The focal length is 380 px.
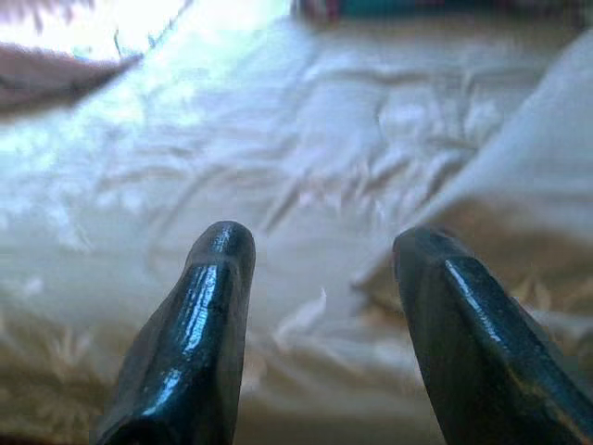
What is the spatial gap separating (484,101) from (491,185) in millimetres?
387

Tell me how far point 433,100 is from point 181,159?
0.45 meters

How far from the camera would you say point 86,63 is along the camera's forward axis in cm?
72.9

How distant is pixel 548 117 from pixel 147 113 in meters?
0.62

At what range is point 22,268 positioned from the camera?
1.465 ft

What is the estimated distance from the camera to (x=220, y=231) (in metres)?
0.10

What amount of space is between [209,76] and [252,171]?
0.33m

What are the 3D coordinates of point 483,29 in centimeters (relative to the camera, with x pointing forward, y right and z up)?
(85.2, 42.4, 44.8)

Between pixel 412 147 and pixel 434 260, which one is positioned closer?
pixel 434 260

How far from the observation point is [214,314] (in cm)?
6.3

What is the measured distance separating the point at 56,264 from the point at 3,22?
867 millimetres

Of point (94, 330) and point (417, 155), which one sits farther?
point (417, 155)

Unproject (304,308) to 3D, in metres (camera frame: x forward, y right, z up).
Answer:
(0.390, 0.005, -0.088)

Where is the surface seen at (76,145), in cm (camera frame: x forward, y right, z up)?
(61.7, -37.0, 13.1)

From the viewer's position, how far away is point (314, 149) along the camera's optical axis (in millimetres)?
581

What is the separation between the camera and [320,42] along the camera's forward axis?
846mm

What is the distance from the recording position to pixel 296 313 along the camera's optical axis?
0.39 meters

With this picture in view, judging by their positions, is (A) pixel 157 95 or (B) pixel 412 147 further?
(A) pixel 157 95

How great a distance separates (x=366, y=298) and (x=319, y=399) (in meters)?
0.11

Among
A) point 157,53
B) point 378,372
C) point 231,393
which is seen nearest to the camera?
point 231,393

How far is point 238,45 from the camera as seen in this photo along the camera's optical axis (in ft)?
2.79

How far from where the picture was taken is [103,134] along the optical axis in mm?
634

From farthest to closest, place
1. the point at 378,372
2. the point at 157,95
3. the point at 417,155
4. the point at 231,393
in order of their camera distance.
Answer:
the point at 157,95
the point at 417,155
the point at 378,372
the point at 231,393
